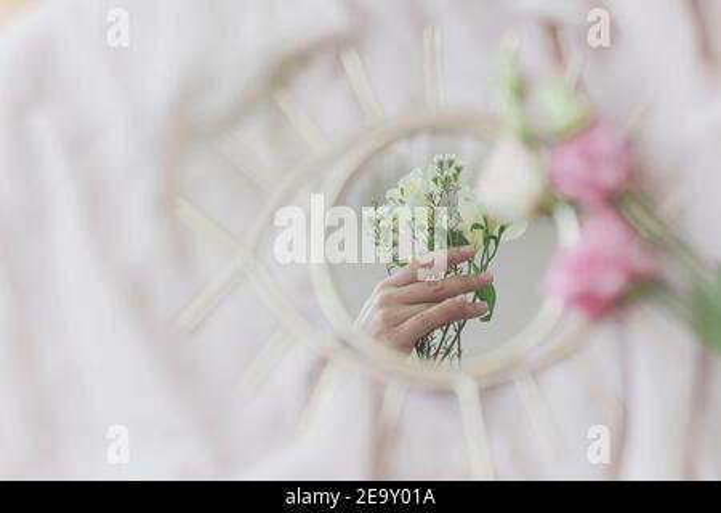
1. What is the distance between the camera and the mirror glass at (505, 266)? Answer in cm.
126.1 cm
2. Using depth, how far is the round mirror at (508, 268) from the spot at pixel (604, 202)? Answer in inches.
4.0 in
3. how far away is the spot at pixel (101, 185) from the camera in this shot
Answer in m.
1.273 m
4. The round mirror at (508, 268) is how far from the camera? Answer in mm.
1260 mm
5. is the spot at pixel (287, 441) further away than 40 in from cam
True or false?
True
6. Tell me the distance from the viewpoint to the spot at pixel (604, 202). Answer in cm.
121.0 cm
